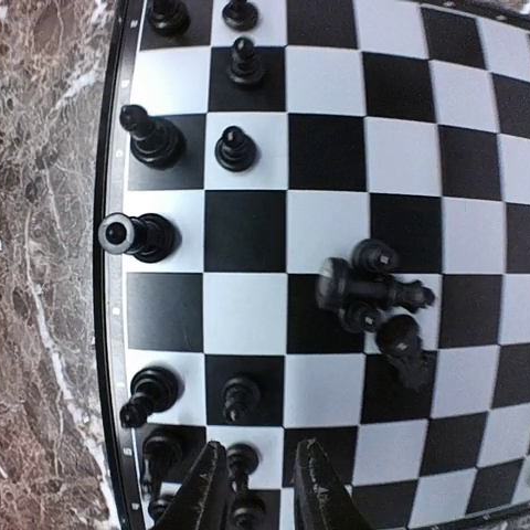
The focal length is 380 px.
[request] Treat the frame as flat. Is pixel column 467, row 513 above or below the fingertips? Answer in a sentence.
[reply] In the frame, pixel column 467, row 513 is below the fingertips.
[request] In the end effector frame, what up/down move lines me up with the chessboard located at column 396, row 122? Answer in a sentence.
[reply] To bring the jaws onto the chessboard vertically in the wrist view, the gripper should travel 8.0cm up.
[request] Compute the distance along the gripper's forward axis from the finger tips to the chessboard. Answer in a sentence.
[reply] For the fingertips to be even with the chessboard, the arm must advance 9.0cm.
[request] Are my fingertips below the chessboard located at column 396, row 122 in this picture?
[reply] Yes.
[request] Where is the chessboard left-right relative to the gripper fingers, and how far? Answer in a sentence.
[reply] The arm's lateral step to align the jaws with the chessboard is 5.5cm right.
